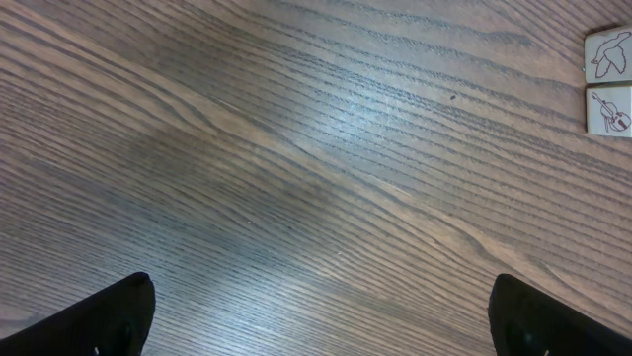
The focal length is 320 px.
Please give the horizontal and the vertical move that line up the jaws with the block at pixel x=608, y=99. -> 17.8 centimetres right, then 3.1 centimetres up.
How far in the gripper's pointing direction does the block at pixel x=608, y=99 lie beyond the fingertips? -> Roughly 12.5 centimetres.
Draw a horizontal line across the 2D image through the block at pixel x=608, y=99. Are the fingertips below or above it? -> Below.
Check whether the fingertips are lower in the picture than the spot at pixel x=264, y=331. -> No.
